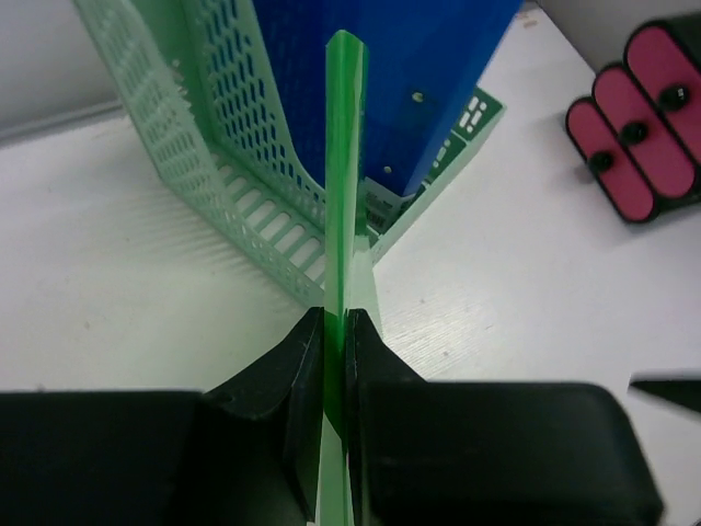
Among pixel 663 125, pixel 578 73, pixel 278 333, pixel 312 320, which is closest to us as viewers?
pixel 312 320

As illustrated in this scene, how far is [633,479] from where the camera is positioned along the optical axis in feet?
0.096

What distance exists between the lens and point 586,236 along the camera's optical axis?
559 millimetres

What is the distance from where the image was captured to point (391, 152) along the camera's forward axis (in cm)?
40.5

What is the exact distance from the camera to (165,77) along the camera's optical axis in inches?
11.23

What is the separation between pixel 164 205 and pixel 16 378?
0.221 metres

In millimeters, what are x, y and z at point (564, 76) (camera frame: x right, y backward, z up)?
(332, -666, 303)

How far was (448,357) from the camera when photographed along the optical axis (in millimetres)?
470

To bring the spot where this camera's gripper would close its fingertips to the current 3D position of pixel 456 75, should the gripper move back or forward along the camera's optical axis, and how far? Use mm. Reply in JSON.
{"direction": "forward", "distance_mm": 175}

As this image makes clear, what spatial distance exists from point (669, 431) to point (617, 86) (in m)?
0.413

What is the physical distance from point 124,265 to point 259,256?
146mm

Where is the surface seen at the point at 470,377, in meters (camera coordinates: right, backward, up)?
(0.127, -0.465, -0.118)

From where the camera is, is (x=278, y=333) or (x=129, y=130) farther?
(x=129, y=130)

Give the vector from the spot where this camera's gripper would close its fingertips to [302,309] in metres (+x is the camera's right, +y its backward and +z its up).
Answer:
(-0.049, -0.316, -0.028)

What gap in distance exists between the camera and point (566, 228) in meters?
0.559

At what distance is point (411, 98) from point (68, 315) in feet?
1.283

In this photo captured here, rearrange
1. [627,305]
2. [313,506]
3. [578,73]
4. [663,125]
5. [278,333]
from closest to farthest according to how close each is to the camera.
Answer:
[313,506] → [278,333] → [663,125] → [627,305] → [578,73]

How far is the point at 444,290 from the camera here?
0.499 m

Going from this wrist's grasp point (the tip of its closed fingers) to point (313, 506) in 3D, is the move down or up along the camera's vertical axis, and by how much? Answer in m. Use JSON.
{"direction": "down", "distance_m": 0.039}

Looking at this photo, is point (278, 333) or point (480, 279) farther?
point (480, 279)

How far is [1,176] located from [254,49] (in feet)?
1.130

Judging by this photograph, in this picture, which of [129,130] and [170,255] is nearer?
[170,255]

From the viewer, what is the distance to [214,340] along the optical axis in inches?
17.31

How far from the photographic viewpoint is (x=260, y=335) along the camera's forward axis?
448 mm

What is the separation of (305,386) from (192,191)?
398 mm

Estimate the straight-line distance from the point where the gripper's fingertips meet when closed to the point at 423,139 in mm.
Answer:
272

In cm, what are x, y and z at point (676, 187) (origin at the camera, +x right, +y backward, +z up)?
(37.8, -49.5, 9.5)
